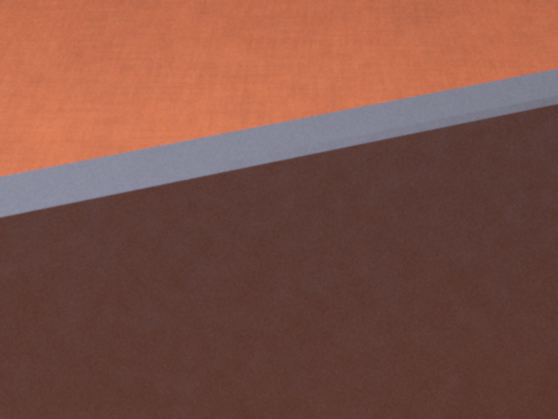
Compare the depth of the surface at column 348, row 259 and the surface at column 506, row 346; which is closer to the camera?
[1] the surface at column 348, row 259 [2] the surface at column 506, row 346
1
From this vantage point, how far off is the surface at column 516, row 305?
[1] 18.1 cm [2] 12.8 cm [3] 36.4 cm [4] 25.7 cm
4
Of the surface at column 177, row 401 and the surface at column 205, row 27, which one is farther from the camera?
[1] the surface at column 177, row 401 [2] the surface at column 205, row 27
2
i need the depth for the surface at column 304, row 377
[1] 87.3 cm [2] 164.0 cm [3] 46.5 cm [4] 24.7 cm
4
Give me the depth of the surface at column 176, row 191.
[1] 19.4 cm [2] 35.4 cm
1
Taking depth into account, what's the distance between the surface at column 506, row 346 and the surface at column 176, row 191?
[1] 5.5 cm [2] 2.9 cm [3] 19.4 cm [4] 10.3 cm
4
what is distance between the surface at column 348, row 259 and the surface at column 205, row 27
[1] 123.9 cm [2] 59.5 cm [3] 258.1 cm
2
